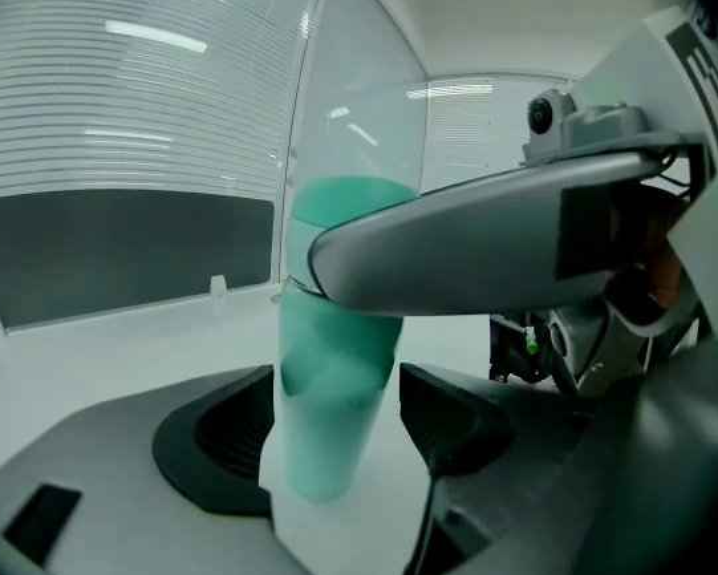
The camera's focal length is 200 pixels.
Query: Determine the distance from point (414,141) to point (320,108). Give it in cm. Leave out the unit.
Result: 96.6
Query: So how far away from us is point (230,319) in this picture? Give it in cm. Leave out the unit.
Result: 36.2
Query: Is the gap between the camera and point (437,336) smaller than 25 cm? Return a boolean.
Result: false
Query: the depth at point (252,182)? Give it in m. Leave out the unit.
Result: 0.453
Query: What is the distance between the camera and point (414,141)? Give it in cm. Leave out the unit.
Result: 121.9
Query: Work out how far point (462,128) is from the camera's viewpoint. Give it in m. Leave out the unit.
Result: 1.216
